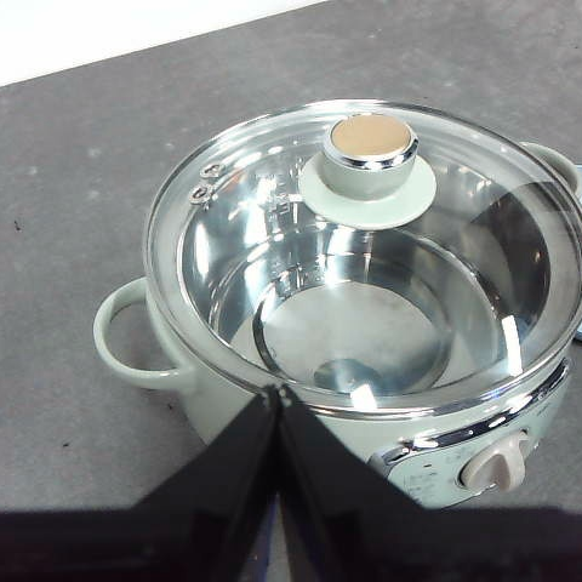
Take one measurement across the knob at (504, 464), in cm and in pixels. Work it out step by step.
Physical size ~ 3.7 cm
Edges: (468, 488), (529, 449)
Size in the image = sqrt((529 - 468)**2 + (488 - 449)**2) = 72 px
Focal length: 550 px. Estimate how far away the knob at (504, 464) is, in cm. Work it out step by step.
Depth = focal length * physical size / size in the image = 550 * 3.7 / 72 = 28.3 cm
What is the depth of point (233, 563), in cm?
7.9
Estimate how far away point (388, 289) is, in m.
0.400
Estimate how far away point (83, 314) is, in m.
0.457
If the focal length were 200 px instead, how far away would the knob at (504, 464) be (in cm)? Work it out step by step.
Depth = focal length * physical size / size in the image = 200 * 3.7 / 72 = 10.3 cm
